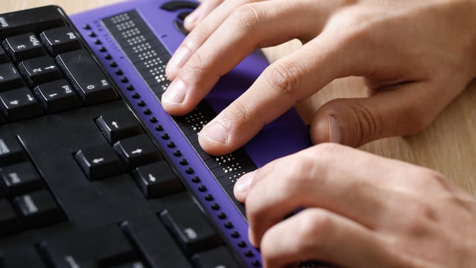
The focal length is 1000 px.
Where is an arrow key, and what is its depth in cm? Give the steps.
Location: (99, 161)
Opposite edges: (74, 156), (124, 168)
Size in pixels = sqrt((124 - 74)**2 + (168 - 156)**2) = 51 px
True size ~ 2.2 cm
Depth = focal length * true size / size in pixels = 1000 * 2.2 / 51 = 43.1 cm
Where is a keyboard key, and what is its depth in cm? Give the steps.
Location: (86, 77)
Opposite edges: (64, 53), (108, 100)
Size in pixels = sqrt((108 - 64)**2 + (100 - 53)**2) = 64 px
True size ~ 2.9 cm
Depth = focal length * true size / size in pixels = 1000 * 2.9 / 64 = 45.3 cm
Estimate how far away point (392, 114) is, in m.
0.501
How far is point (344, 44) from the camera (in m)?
0.497
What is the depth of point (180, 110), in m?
0.469
